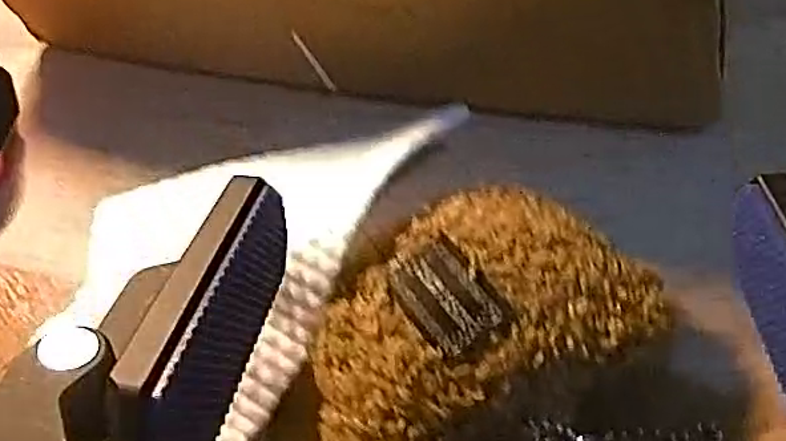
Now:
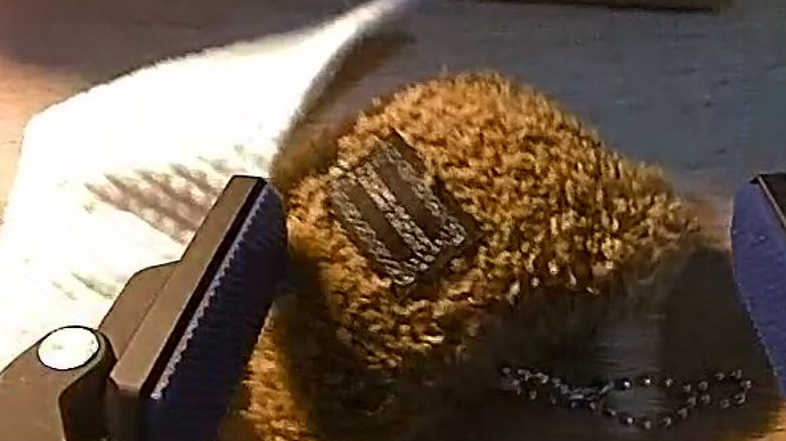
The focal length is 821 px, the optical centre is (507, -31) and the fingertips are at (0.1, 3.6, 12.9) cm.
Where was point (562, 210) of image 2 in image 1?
[577, 297]
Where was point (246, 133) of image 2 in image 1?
[317, 233]
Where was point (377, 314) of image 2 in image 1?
[431, 375]
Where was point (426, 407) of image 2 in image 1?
out of view
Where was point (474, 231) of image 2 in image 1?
[508, 312]
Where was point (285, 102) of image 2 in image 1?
[348, 210]
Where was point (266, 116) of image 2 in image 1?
[332, 220]
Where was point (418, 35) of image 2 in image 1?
[455, 147]
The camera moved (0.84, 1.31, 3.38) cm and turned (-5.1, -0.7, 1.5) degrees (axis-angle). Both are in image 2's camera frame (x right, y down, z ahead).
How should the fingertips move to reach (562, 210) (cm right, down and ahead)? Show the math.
Match in image 1: (577, 297)
Lens distortion: too large to triangulate
Estimated depth ≈ 11.8 cm
Right of the camera = (x - centre x) · depth / focal length = (562 - 507) · 11.8 / 821 = 0.8 cm
Down from the camera = (y - centre y) · depth / focal length = (210 - (-31)) · 11.8 / 821 = 3.5 cm
Offset = (right, down, depth) - fingertips = (0.8, 3.5, 11.8) - (0.1, 3.6, 12.9) = (0.7, -0.1, -1.1) cm
Between the fingers? yes
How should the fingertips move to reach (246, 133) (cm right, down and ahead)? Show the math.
Match in image 1: (317, 233)
Lens distortion: significant, but it mostly cancels in the depth
Without the rotation = (317, 233) rotated by (5.1, 0.7, -1.5) degrees = (338, 158)
Shift in x = 338 - 246 = 92 px
Pixels from centre = 338 - 507 = -169 px
Depth = (focal length · move right - pixels from centre · move ahead) / shift = (821 · 0.84 - (-169) · 3.38) / 92 = (689.64 - (-571.22)) / 92 = 1260.86 / 92 = 13.7 cm
Right of the camera ≈ -4.6 cm
Down from the camera ≈ 2.9 cm
Offset = (right, down, depth) - fingertips = (-4.6, 2.9, 13.7) - (0.1, 3.6, 12.9) = (-4.7, -0.7, 0.8) cm
Between the fingers? maybe
